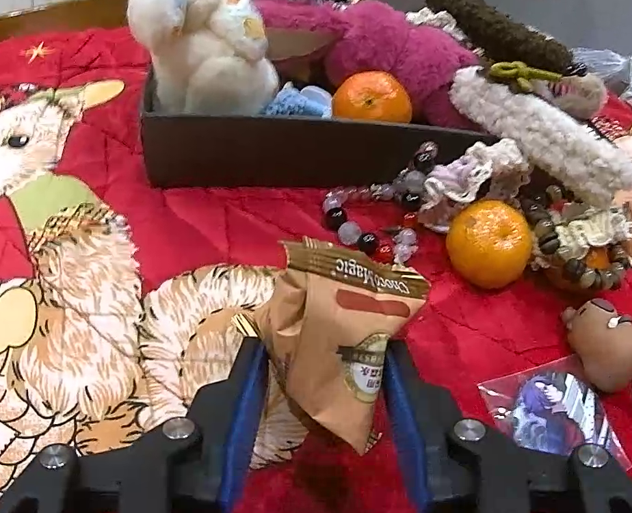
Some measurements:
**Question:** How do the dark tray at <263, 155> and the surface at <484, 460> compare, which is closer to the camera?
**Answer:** The surface at <484, 460>.

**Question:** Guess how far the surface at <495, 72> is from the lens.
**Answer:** Approximately 18.7 centimetres.

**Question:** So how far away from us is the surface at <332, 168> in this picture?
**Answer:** Approximately 19.7 centimetres.

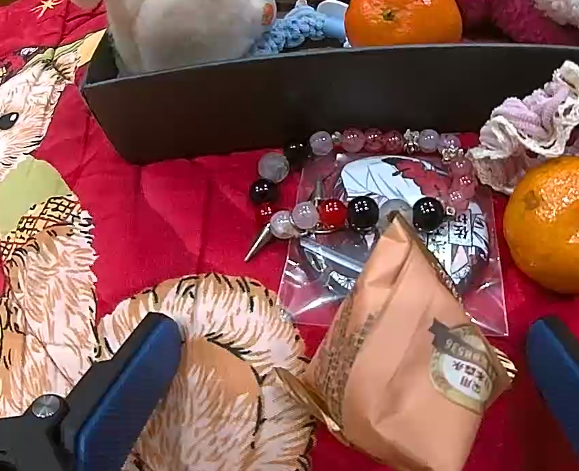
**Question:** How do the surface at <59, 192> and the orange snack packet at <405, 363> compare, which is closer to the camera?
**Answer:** The orange snack packet at <405, 363>.

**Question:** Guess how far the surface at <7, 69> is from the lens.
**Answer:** Approximately 21.0 centimetres.

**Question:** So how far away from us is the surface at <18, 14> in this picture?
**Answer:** Approximately 25.5 centimetres.

